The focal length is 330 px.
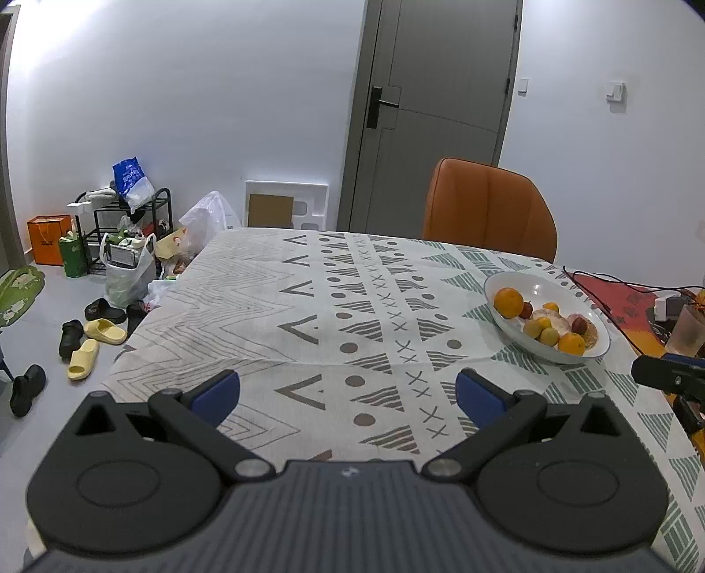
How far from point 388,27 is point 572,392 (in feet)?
5.884

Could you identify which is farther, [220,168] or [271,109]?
[220,168]

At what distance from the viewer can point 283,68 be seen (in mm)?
1376

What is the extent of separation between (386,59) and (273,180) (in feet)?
2.982

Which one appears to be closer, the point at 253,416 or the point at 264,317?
the point at 253,416

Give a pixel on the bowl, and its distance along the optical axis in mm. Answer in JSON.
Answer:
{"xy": [542, 287], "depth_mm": 465}

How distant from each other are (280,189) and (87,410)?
1.756m

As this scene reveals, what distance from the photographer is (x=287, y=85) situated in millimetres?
1429

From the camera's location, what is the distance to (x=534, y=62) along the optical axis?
1199 mm

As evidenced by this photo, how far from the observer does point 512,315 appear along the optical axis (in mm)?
409

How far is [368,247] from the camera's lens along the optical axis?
57.0 centimetres

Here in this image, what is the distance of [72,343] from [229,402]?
1553 mm

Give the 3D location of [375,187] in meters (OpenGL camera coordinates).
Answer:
(0.142, 0.595, -1.751)

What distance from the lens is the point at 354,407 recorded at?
0.274 meters

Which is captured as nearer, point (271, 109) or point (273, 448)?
point (273, 448)

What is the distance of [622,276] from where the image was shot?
2.831 feet

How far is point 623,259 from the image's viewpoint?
0.854 metres

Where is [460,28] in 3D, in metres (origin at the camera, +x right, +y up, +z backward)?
(0.607, 1.460, -1.278)
